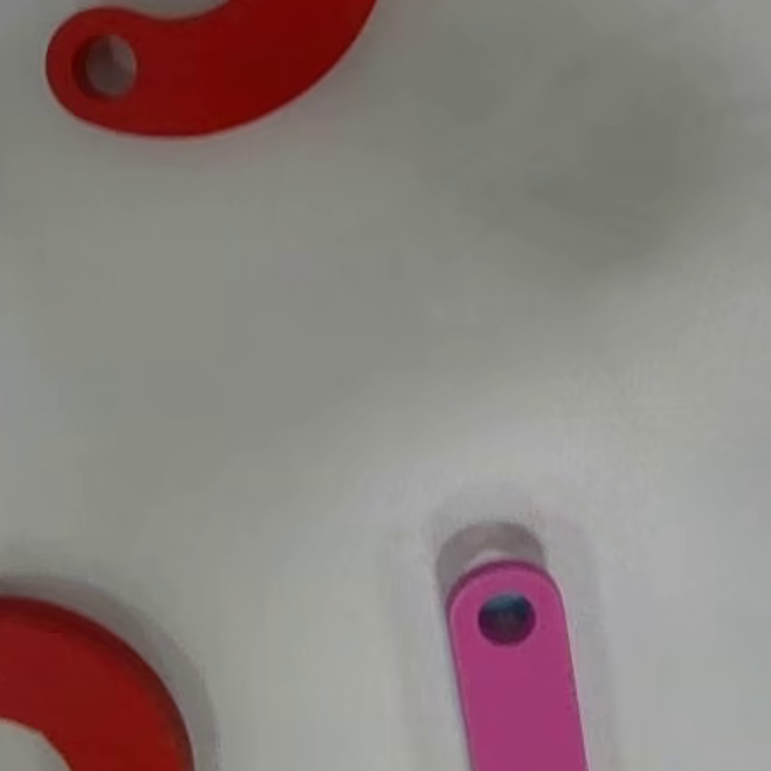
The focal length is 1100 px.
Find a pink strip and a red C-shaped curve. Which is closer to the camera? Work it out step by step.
Pink strip: at (526, 768), depth ≈ 19.3 cm
Red C-shaped curve: at (232, 58), depth ≈ 16.8 cm
Depths: 16.8 < 19.3
Closer to the camera: red C-shaped curve
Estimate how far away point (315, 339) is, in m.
0.185
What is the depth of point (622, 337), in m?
0.184
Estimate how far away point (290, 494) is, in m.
0.190
